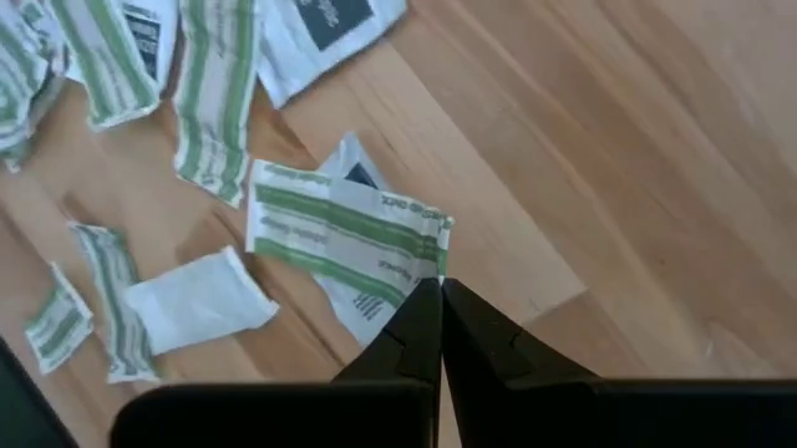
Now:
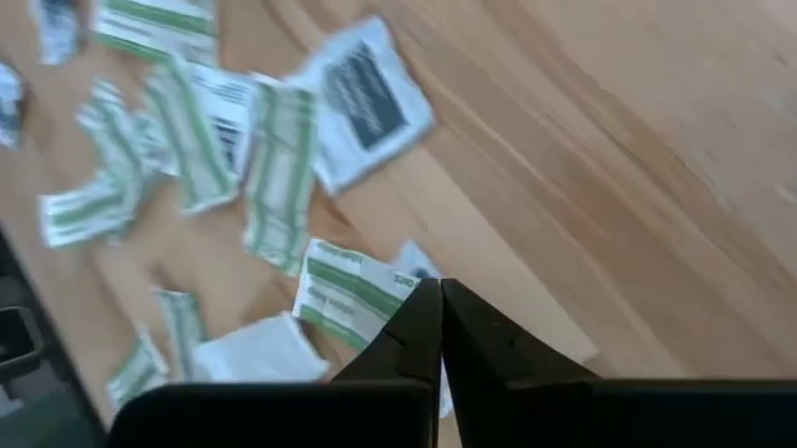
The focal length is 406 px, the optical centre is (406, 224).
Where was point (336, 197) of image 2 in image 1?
[283, 108]
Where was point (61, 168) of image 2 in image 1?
out of view
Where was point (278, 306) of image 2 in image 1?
[220, 241]
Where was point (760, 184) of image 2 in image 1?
out of view
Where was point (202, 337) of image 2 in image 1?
[132, 278]
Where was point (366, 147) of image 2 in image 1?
[319, 44]
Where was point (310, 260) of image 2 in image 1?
[259, 186]
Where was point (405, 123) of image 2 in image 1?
[368, 13]
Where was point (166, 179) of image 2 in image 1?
[67, 86]
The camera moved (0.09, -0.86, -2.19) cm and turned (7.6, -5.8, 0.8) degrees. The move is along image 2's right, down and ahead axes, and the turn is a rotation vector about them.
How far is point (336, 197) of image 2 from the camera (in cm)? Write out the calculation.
In image 1: (283, 108)
Lens distortion: small
Without the rotation = (283, 108) rotated by (-7.6, 5.8, -0.8) degrees = (328, 168)
Parallax in y = 168 - 197 = -29 px
Pixels from centre = 168 - 224 = -56 px
Depth = (focal length * move down - pixels from centre * move ahead) / parallax = (406 * (-0.86) - (-56) * (-2.19)) / (-29) = (-349.16 - 122.64) / (-29) = -471.8 / (-29) = 16.3 cm
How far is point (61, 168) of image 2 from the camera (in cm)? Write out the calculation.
In image 1: out of view, so can't triangulate
Depth: about 26.8 cm
